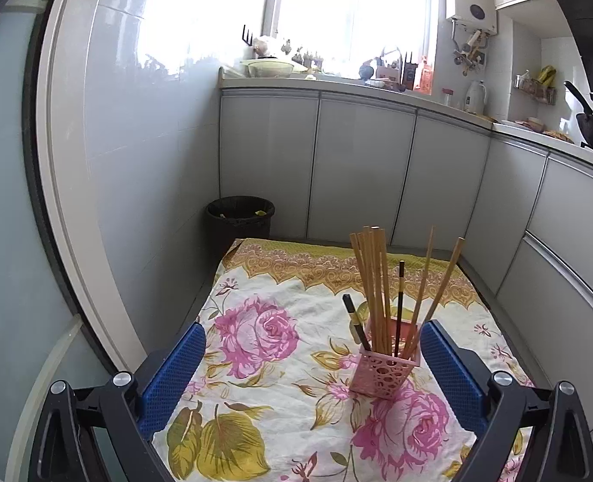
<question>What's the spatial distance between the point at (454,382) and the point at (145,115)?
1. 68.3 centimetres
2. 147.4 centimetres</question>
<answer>1</answer>
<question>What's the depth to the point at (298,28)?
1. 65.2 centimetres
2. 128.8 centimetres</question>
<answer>2</answer>
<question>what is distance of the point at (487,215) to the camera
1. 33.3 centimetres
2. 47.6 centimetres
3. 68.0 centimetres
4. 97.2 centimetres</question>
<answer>4</answer>
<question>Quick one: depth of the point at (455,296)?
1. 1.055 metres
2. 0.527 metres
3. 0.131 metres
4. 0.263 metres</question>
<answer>2</answer>
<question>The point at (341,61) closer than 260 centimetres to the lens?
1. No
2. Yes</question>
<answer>2</answer>
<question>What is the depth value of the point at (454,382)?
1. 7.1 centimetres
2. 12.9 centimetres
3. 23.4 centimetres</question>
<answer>1</answer>
